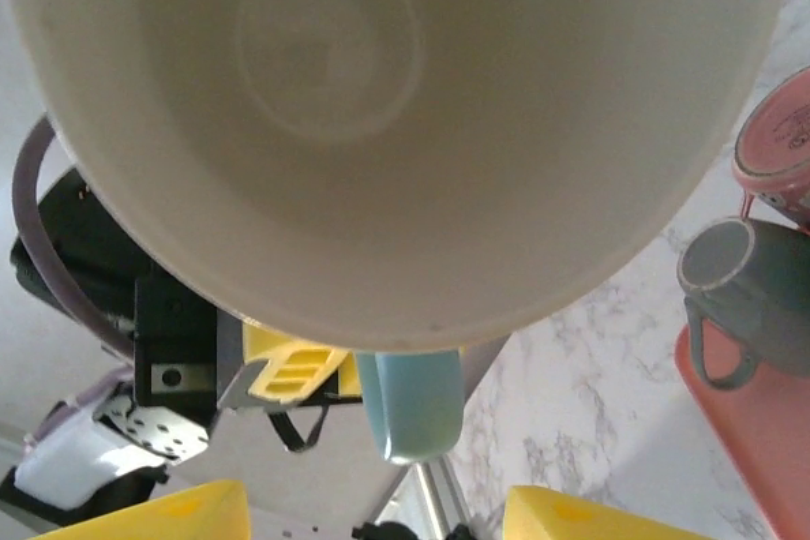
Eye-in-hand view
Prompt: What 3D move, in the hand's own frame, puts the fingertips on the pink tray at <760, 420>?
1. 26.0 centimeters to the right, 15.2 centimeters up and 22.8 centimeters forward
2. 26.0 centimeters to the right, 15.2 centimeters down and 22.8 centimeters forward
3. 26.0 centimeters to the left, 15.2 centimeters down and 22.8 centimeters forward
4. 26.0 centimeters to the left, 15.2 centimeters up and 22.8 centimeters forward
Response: 2. 26.0 centimeters to the right, 15.2 centimeters down and 22.8 centimeters forward

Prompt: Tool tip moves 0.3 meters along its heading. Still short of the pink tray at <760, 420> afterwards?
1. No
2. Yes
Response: 1. No

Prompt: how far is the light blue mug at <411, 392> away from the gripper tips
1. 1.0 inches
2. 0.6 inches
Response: 1. 1.0 inches

